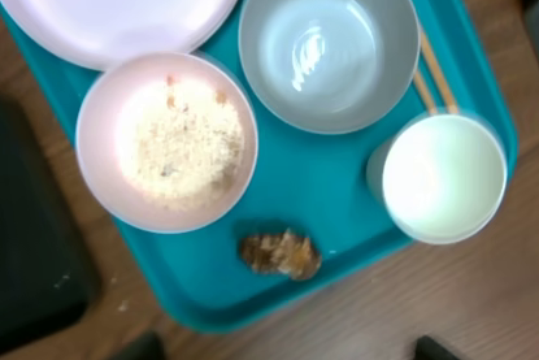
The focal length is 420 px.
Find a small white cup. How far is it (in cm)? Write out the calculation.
Position in the image: (437, 169)
Edge pixels: (391, 215), (497, 137)
Size in the image = sqrt((497 - 391)**2 + (215 - 137)**2) = 132 px
Real size ~ 7.7 cm
Distance = focal length * real size / size in the image = 420 * 7.7 / 132 = 24.5 cm
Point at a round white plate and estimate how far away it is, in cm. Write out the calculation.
Position in the image: (101, 14)
Edge pixels: (13, 18), (225, 18)
Size in the image = 225 - 13 = 212 px
Real size ~ 14.5 cm
Distance = focal length * real size / size in the image = 420 * 14.5 / 212 = 28.7 cm
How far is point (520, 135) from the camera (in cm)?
33.7
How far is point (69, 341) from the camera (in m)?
0.34
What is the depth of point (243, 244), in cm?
32.0
